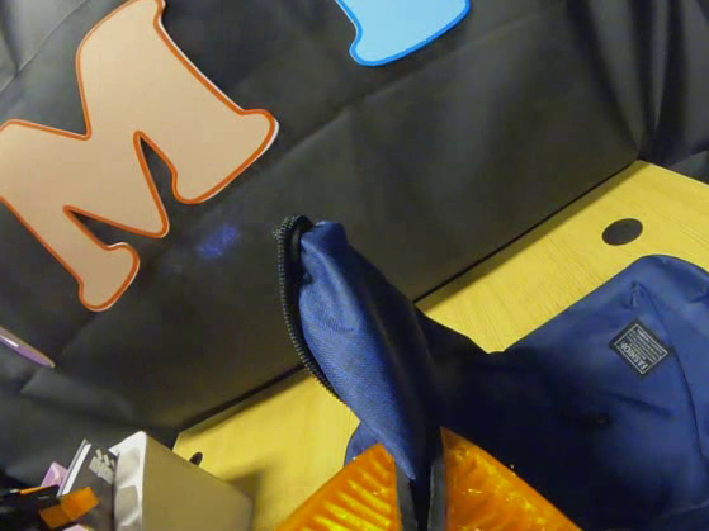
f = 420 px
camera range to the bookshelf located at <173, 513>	0.280 metres
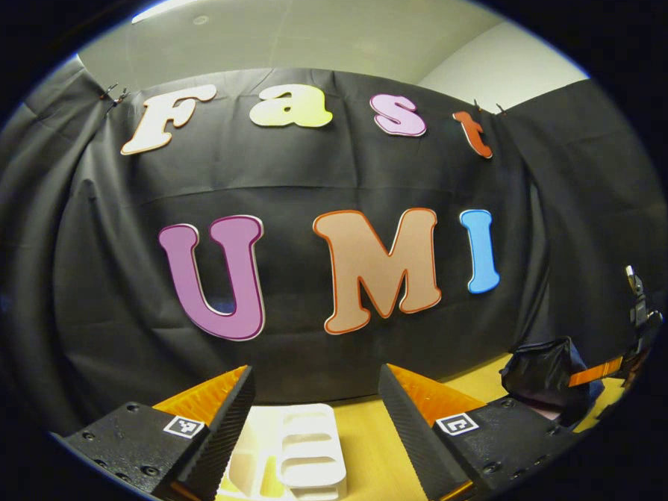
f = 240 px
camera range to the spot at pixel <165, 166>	0.331 metres
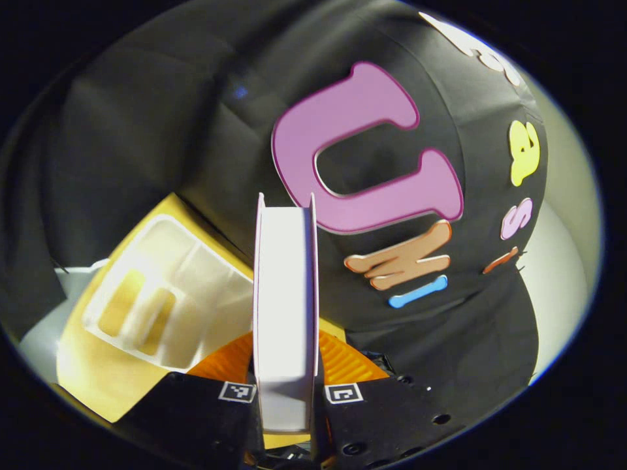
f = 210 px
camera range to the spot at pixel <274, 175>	0.248 metres
